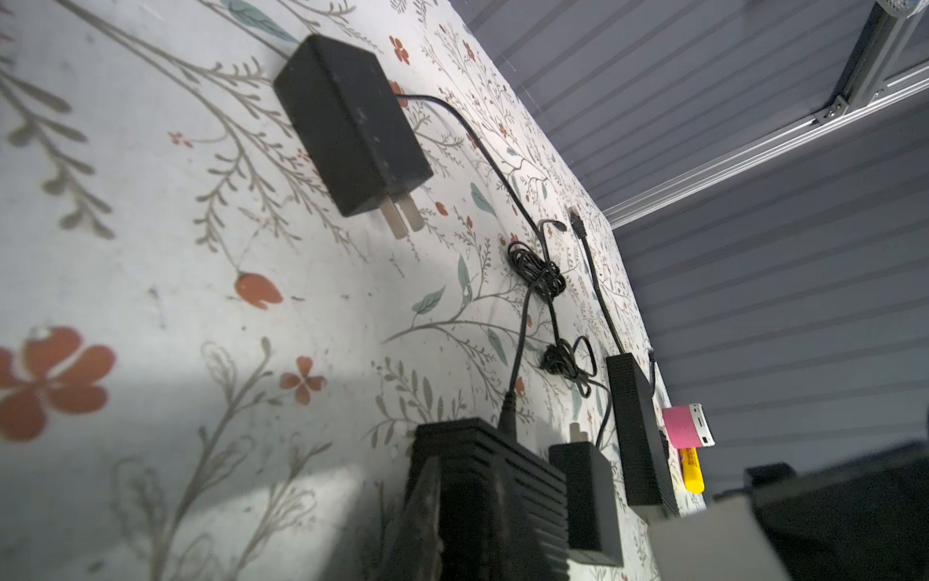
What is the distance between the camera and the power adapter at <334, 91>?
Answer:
10.5cm
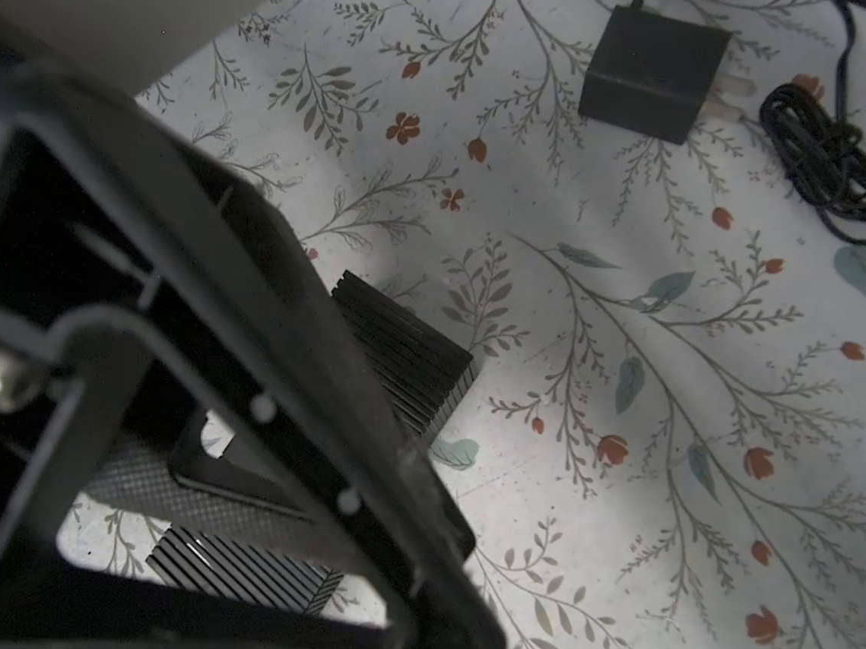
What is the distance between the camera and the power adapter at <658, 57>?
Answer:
20.9cm
